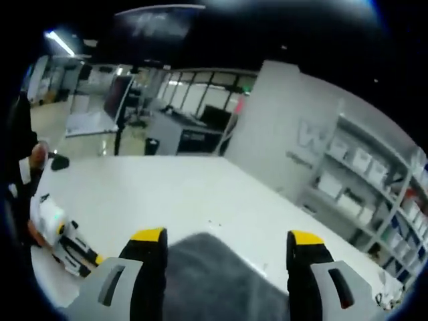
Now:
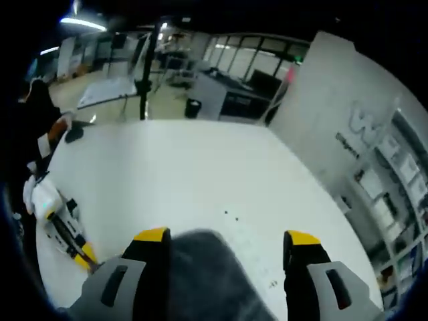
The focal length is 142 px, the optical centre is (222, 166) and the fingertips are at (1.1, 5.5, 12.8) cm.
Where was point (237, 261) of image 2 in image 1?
[234, 251]
